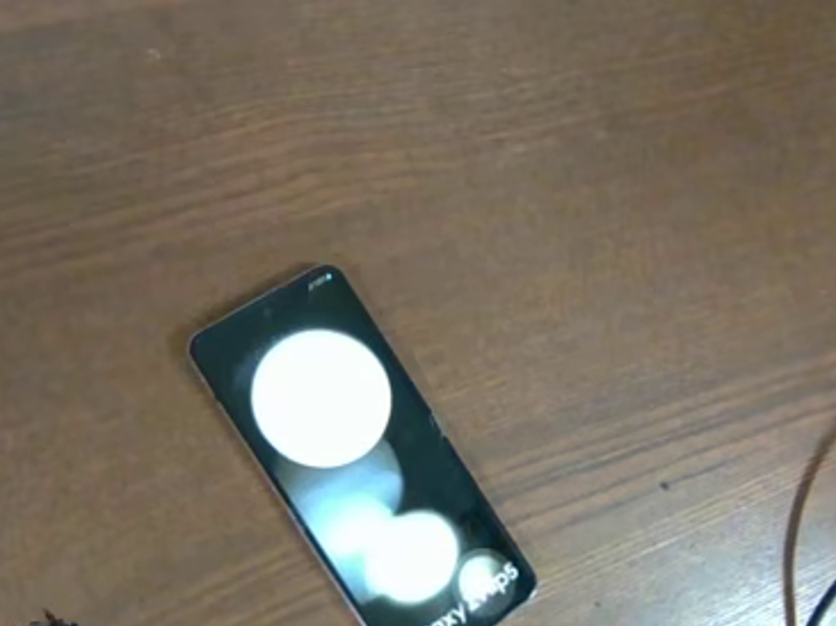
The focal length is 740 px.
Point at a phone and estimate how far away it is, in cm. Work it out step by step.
Location: (320, 398)
Edges: (295, 517), (437, 425)
Span in the image = √((437 − 295)² + (517 − 425)²) = 169 px
Actual span ≈ 7.0 cm
Depth = focal length × actual span ÷ span in the image = 740 × 7.0 ÷ 169 = 30.7 cm
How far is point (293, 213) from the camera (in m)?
0.32
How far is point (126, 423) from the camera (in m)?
0.29
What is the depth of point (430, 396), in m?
0.32
